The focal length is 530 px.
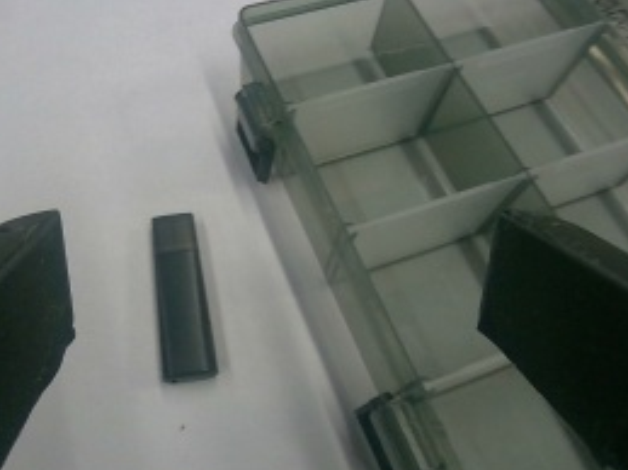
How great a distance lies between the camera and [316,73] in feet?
0.779

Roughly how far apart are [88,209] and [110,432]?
0.274 ft

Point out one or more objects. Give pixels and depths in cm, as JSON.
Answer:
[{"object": "flat rectangular stick", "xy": [183, 313], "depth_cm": 17.3}]

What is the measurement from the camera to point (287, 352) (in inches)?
7.12

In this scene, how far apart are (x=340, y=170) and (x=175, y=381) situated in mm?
104

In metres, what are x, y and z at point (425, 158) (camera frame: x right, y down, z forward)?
(0.044, -0.031, 0.224)

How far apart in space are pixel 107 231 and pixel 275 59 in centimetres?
9.9

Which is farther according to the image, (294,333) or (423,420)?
(294,333)

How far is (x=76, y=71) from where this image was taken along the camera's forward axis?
0.728ft

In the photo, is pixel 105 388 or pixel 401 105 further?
pixel 401 105

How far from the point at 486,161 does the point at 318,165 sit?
2.42 inches

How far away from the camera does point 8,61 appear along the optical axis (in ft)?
0.721

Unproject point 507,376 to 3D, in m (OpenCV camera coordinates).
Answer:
(0.065, 0.048, 0.188)

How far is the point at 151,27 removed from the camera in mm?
239

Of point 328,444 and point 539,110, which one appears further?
point 539,110

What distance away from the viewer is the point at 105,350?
0.171 metres

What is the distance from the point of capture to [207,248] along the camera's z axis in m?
0.194

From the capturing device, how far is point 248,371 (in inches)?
6.92
